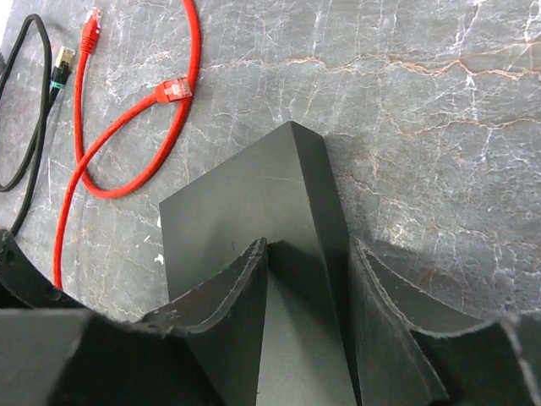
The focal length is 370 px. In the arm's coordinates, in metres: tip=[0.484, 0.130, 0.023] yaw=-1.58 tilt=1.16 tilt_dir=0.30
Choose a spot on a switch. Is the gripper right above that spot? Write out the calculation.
Switch: at (242, 203)
Spot straight below the gripper: (308, 246)
Error right in the image: about -0.034 m
Error up in the image: about 0.021 m
Image right, in the arm's axes = (cos(yaw), sin(yaw)) = (cos(-1.58), sin(-1.58)) = (-0.009, -1.000)
Image up, in the arm's axes = (-sin(yaw), cos(yaw)) = (1.000, -0.009)
Move = error right * image right + error up * image up = -0.034 * (-0.009, -1.000) + 0.021 * (1.000, -0.009) = (0.021, 0.034) m
New position = tip + move = (0.484, 0.130) + (0.021, 0.034) = (0.505, 0.164) m
Length of the move = sqrt(0.021^2 + 0.034^2) = 0.040 m
Lined up (within 0.02 m)? 0.040 >= 0.02, so no
